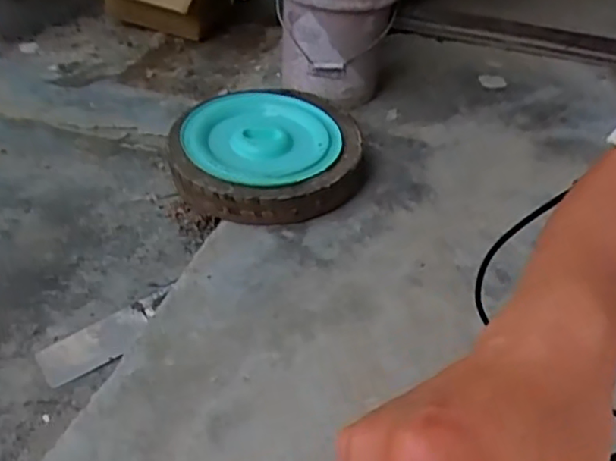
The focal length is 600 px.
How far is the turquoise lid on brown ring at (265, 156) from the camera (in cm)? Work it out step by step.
Edge pixels: (167, 155), (363, 154)
Real size ~ 41.8 cm
Size in the image = sqrt((363 - 167)**2 + (155 - 154)**2) = 196 px
Distance = focal length * real size / size in the image = 600 * 41.8 / 196 = 128.0 cm
